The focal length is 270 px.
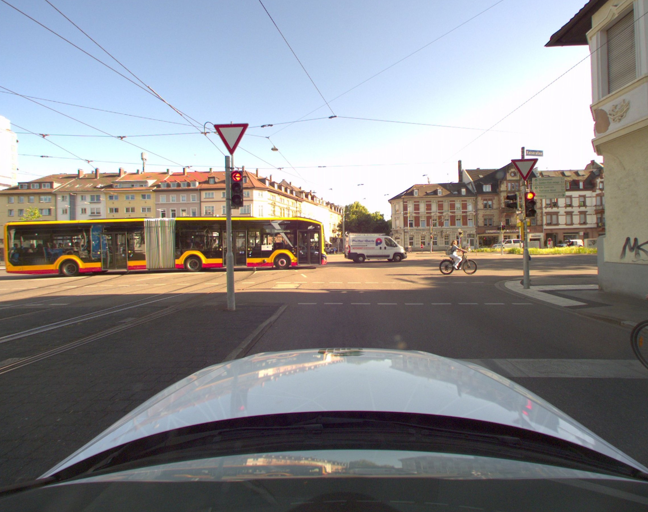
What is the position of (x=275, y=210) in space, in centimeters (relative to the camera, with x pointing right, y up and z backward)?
(-1092, 1036, -6329)

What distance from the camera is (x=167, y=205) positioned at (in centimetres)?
5978

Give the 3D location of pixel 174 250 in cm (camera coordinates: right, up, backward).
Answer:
(-871, 32, -1658)

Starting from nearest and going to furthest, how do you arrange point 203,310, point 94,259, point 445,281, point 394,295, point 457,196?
1. point 203,310
2. point 394,295
3. point 445,281
4. point 94,259
5. point 457,196

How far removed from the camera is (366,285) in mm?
9983

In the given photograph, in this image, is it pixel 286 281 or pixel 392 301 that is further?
pixel 286 281

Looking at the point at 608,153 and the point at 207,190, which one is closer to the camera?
the point at 608,153

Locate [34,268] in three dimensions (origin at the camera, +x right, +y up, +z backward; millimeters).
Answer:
(-16145, -648, -16238)

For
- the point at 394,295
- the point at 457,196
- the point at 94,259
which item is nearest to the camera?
the point at 394,295

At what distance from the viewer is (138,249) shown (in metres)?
16.4

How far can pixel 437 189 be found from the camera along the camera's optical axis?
56478 millimetres

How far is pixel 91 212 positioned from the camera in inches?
2395

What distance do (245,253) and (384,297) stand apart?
1115cm

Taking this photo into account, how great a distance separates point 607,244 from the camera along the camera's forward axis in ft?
23.4

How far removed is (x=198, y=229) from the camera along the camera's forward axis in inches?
651

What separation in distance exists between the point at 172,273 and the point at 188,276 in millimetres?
2344

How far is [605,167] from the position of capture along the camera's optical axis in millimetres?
6998

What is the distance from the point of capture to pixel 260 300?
7.52 m

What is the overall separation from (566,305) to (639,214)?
2.86 m

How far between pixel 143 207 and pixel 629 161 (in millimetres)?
71244

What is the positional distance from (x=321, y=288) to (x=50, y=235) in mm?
17297

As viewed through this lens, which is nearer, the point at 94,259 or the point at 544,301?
the point at 544,301

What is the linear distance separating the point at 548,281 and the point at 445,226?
50125 millimetres
